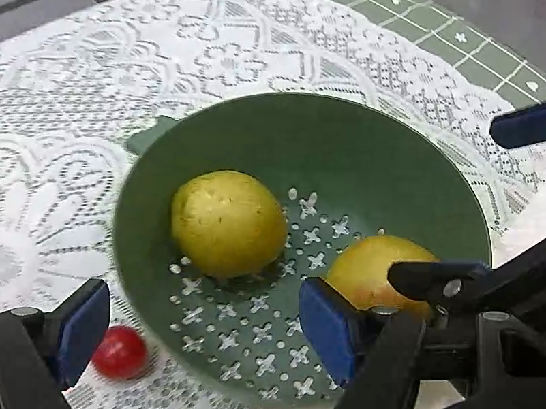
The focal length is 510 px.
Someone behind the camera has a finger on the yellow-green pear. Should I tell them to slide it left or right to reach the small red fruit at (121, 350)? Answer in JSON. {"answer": "left"}
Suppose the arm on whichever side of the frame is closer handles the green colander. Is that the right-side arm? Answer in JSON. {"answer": "yes"}
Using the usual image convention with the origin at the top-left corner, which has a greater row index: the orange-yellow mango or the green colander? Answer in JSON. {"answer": "the orange-yellow mango"}
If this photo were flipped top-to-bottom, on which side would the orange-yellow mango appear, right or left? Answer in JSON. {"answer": "right"}
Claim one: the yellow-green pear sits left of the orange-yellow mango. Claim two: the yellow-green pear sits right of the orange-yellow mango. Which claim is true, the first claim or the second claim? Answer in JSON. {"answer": "the first claim"}
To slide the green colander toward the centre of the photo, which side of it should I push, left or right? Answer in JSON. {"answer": "right"}
